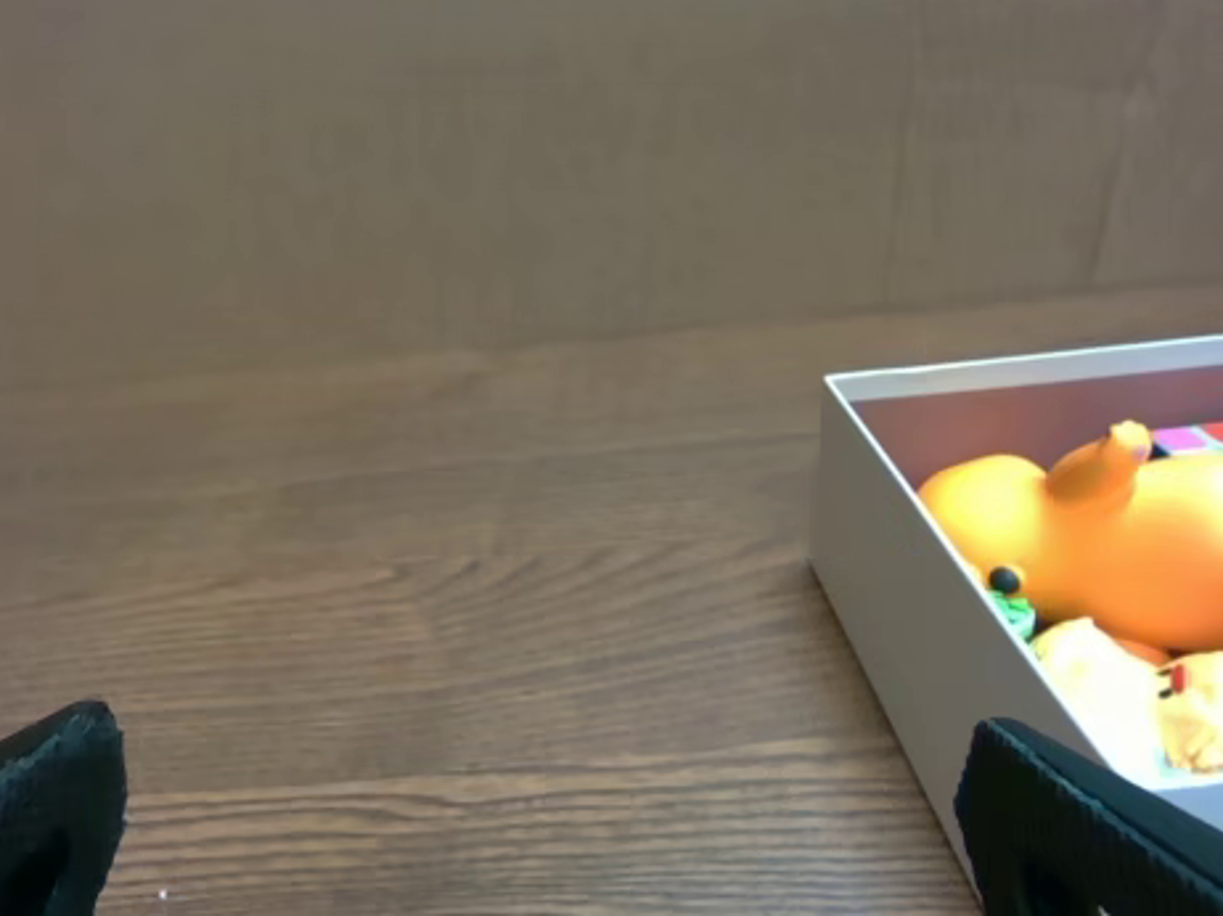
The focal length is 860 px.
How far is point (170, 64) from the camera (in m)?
0.52
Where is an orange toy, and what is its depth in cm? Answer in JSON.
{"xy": [1166, 546], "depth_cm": 26.5}
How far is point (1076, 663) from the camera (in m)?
0.27
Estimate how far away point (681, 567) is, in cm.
38.3
